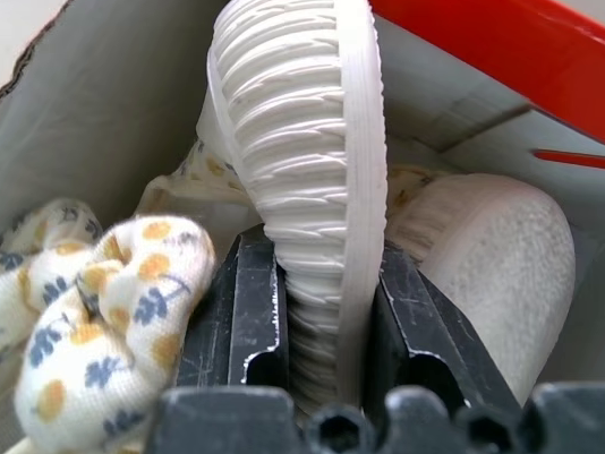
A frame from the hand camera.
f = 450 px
The extra depth of point (544, 236) over point (267, 275) is 3.6cm.
The depth at the ribbed pale sole at pixel (308, 202) is 6.5cm.
The distance from point (135, 308) to the ribbed pale sole at pixel (308, 202) is 3.0cm.
The camera sees point (135, 308) at a depth of 6.4cm.
The straight-line distance between point (267, 275) and point (57, 451) is 4.0cm.
